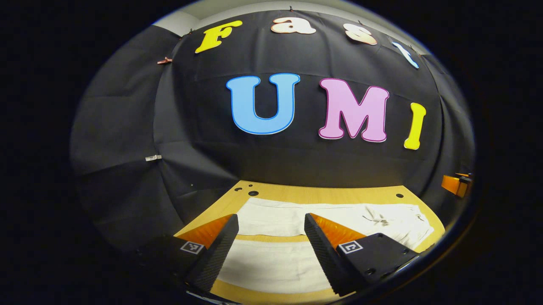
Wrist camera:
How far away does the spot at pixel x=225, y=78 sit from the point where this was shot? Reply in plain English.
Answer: The distance between the lens and the spot at pixel x=225, y=78 is 485 millimetres.
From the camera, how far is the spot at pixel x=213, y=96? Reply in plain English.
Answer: From the viewpoint of this photo, the spot at pixel x=213, y=96 is 533 millimetres away.
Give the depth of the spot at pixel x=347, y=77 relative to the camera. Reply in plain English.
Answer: Measured from the camera, the spot at pixel x=347, y=77 is 410 millimetres away.
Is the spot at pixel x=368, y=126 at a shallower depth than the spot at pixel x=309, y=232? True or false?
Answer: False
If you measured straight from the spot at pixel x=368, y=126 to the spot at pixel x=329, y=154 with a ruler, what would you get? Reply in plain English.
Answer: The segment joining the spot at pixel x=368, y=126 and the spot at pixel x=329, y=154 has a length of 232 millimetres.
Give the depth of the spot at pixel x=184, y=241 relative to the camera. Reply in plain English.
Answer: The camera sees the spot at pixel x=184, y=241 at a depth of 65 millimetres.
